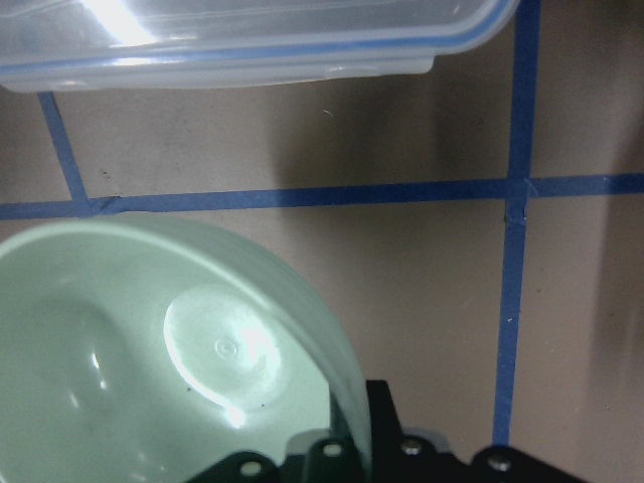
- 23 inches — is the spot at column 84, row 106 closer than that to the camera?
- Yes
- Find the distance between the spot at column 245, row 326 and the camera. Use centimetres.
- Roughly 19.5 centimetres
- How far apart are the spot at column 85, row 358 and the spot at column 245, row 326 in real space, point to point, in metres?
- Roughly 0.063 metres
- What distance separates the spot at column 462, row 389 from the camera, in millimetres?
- Roughly 278 millimetres
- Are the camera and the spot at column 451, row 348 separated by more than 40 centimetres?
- No
